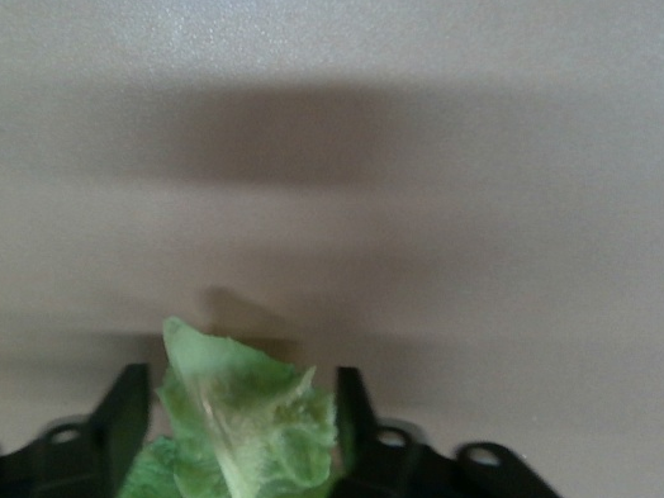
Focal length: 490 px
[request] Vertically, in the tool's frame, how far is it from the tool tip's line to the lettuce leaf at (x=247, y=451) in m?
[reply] 0.012 down
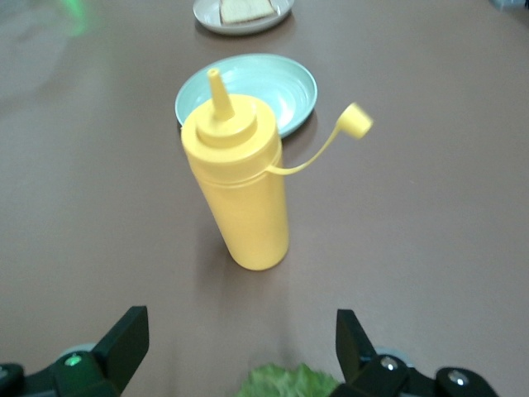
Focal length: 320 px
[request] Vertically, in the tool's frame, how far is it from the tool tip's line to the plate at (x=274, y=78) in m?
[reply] 0.205 up
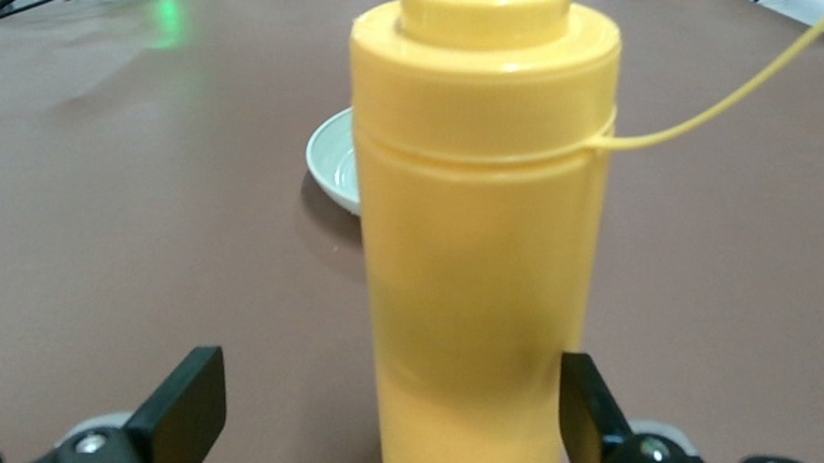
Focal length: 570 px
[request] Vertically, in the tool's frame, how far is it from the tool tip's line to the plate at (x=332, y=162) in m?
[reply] 0.029 up
